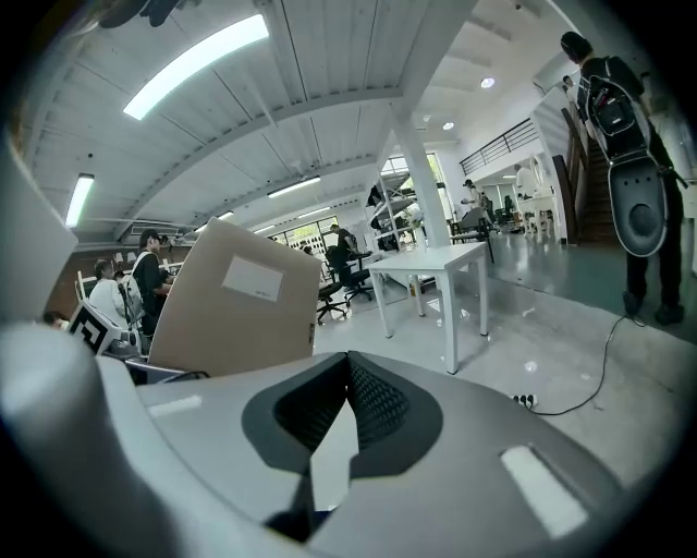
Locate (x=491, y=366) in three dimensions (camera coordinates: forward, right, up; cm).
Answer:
(79.8, 94.8, -61.9)

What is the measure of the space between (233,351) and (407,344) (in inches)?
58.46

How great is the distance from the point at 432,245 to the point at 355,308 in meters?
1.508

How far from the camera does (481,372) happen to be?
2.632 feet

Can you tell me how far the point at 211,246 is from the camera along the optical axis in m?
0.241

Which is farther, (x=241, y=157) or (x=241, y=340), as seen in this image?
(x=241, y=157)

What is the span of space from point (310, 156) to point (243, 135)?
153.8 centimetres

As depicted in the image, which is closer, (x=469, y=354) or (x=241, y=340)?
(x=241, y=340)

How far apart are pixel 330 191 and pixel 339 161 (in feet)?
5.517

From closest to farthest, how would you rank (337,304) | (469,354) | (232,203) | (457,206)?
1. (469,354)
2. (337,304)
3. (232,203)
4. (457,206)

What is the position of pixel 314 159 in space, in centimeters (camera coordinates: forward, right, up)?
(291.6, -69.2, 229.9)

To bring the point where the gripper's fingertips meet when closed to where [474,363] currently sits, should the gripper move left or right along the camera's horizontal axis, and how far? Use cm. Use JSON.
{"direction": "right", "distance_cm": 87.9}

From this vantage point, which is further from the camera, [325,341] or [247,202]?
[247,202]

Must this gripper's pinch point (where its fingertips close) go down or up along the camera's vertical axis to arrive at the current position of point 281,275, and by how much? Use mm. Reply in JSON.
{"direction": "up", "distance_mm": 49}

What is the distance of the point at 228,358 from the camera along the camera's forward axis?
7.83 inches

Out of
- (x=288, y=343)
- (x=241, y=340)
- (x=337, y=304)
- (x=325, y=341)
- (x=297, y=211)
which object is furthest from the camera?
(x=297, y=211)

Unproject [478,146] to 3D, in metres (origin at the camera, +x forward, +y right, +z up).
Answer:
(5.050, 5.762, 5.613)

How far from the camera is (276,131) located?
5.989 ft

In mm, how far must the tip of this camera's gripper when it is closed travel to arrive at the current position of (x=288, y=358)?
189

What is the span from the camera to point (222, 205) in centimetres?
330.1

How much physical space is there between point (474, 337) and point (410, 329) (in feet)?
2.078

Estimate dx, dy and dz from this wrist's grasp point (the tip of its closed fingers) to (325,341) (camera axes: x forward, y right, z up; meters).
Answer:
(1.780, -0.274, -0.770)

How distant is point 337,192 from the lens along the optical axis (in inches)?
197.38

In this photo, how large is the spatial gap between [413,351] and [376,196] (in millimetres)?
2240

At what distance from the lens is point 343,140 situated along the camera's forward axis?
2519 millimetres

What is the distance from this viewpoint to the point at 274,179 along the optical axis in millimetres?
3182

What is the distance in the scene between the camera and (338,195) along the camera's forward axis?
5.023 meters
